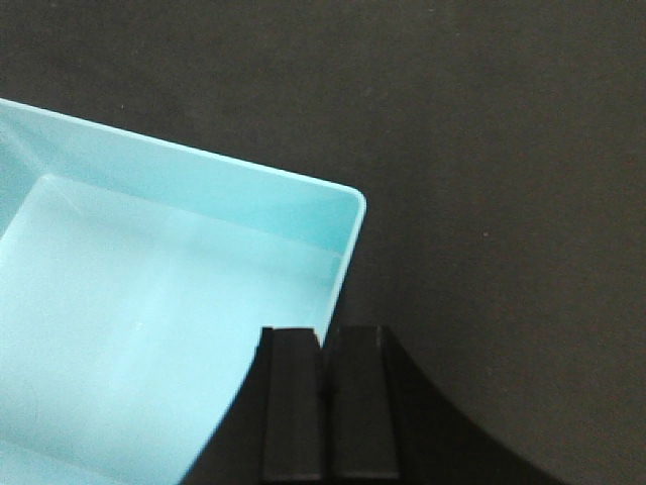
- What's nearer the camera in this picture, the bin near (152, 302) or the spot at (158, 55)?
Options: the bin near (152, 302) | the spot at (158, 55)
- the bin near (152, 302)
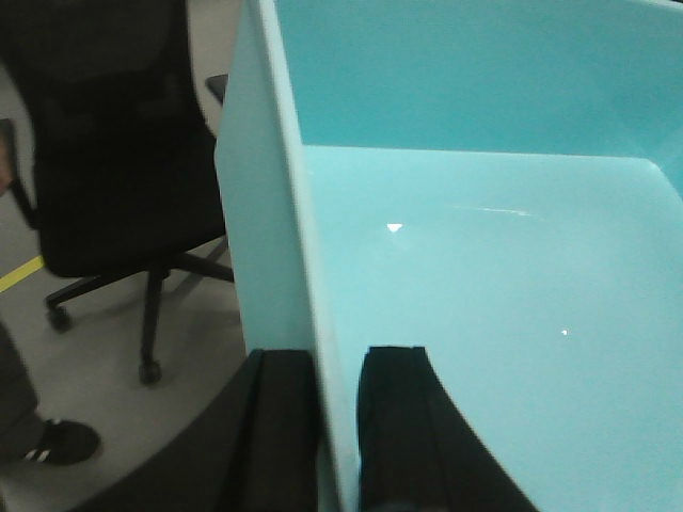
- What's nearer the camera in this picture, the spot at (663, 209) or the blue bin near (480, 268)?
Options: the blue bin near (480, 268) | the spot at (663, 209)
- the blue bin near (480, 268)
